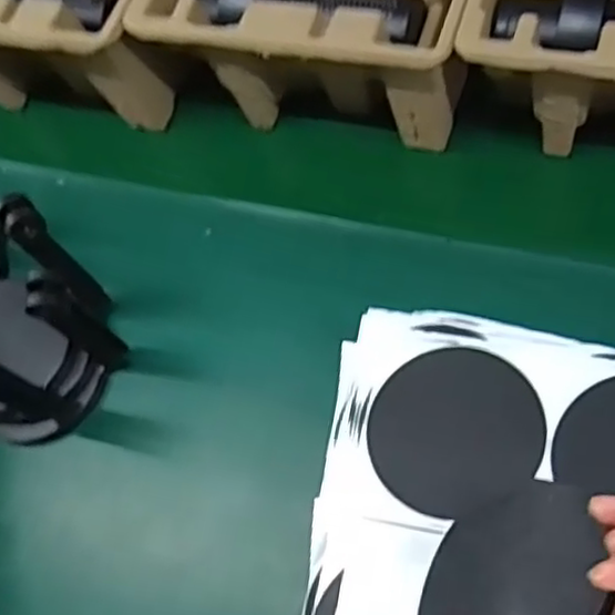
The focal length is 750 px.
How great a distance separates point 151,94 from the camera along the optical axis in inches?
24.39

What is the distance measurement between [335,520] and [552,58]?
11.63 inches

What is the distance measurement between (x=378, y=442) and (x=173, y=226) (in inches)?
9.88

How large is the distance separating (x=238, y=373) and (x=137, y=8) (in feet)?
0.84

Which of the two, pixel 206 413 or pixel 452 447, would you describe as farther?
pixel 206 413

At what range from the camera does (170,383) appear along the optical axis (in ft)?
1.80

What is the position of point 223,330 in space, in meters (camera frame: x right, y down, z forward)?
(-0.061, 0.018, 0.561)

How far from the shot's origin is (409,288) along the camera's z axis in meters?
0.57

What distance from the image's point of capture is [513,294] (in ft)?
1.84

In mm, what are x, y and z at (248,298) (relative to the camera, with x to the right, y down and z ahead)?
(-42, -6, 566)

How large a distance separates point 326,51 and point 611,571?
357mm

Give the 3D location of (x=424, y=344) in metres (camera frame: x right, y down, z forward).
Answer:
(0.068, 0.021, 0.427)

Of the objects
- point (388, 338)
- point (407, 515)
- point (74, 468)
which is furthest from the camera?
point (74, 468)

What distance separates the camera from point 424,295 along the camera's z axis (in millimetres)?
570

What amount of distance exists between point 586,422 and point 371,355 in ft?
0.41

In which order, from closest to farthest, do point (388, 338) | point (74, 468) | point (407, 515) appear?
point (407, 515) < point (388, 338) < point (74, 468)

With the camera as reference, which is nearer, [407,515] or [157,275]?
[407,515]

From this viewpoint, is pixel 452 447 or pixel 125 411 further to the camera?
pixel 125 411

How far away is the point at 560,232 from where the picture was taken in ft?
1.97

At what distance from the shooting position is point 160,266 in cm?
56.5

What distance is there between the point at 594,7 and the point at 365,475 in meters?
0.31

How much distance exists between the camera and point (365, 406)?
420 millimetres

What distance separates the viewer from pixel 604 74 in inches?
17.19
